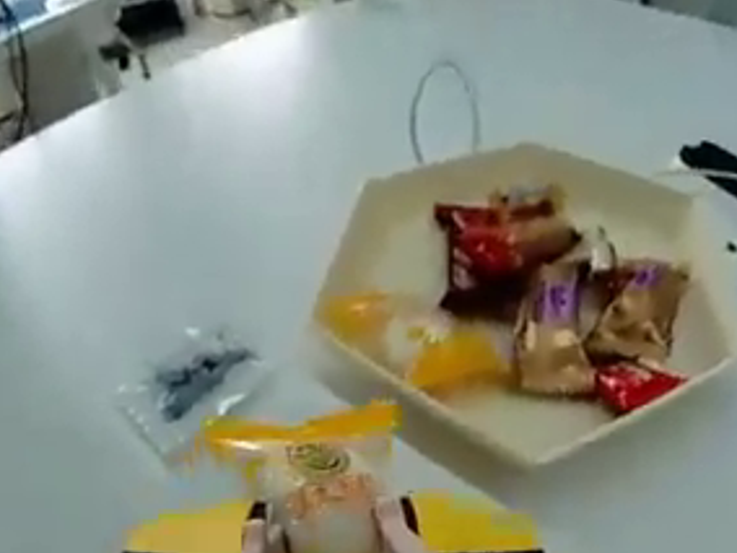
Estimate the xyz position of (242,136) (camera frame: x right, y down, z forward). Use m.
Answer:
(-0.111, -0.124, 0.468)

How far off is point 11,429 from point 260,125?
1.110ft

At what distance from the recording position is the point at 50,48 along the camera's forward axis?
75.88 inches

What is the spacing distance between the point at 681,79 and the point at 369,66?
13.48 inches

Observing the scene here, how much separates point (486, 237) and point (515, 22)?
544 mm

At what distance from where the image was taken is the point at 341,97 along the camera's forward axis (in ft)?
1.674

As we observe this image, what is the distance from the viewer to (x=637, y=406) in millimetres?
189

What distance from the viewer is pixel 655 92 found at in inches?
18.19

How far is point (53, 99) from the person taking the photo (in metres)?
2.118

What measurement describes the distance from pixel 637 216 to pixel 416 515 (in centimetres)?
25.7

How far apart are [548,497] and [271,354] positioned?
0.483 feet

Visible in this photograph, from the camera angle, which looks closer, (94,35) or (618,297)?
(618,297)

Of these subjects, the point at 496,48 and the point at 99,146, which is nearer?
the point at 99,146

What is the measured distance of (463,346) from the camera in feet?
0.748

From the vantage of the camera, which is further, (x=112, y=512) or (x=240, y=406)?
(x=240, y=406)

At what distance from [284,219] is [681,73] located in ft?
1.494

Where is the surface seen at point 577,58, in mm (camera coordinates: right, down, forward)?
(234, -236, 543)

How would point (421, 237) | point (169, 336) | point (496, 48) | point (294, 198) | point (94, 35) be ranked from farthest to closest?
point (94, 35)
point (496, 48)
point (294, 198)
point (421, 237)
point (169, 336)

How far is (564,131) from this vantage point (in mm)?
412

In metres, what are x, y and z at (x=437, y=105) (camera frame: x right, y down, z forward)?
(0.063, -0.152, 0.472)

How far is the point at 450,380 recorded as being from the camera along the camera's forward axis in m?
0.219

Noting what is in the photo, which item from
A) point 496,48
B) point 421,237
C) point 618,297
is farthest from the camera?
point 496,48

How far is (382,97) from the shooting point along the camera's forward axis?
1.635ft
